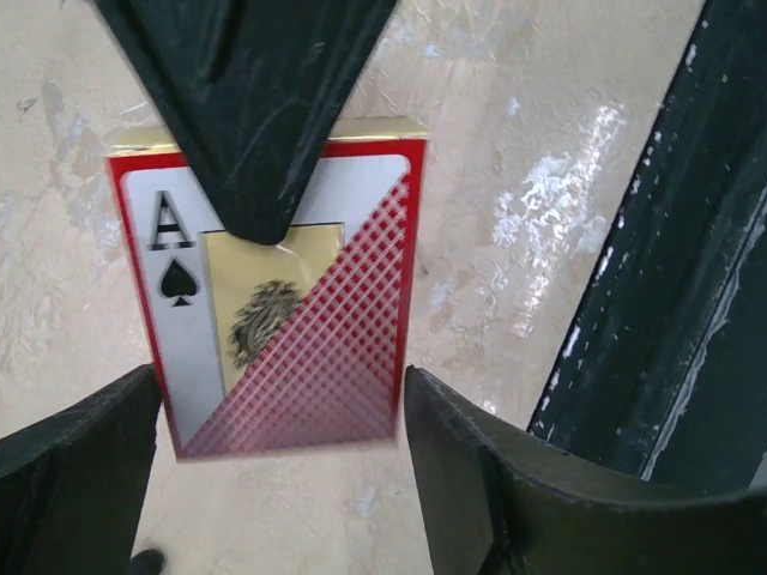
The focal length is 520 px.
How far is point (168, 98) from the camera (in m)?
0.089
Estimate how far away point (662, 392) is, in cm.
27.2
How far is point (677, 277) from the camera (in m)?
0.268
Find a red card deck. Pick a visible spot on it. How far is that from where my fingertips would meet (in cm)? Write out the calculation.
Where the fingertips would meet: pixel (282, 376), depth ≈ 14.8 cm
Red card deck: pixel (273, 324), depth ≈ 12.6 cm
Ahead = object depth - fingertip depth = 12.6 - 14.8 = -2.2 cm
Right of the fingertips ≈ -0.1 cm
Down from the fingertips ≈ -1.6 cm
Total distance = √(ahead² + right² + down²) = √((-2.2)² + (-0.1)² + (-1.6)²) = 2.7 cm
